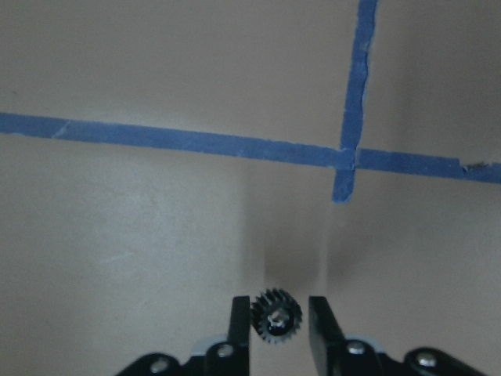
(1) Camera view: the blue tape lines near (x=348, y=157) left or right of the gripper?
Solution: Right.
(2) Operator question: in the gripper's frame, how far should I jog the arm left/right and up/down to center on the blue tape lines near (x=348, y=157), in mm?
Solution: Right: 35 mm, up: 70 mm.
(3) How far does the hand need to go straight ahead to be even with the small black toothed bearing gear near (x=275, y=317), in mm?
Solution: 7 mm.
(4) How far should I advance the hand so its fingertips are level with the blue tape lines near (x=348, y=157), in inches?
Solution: 1.0 in.
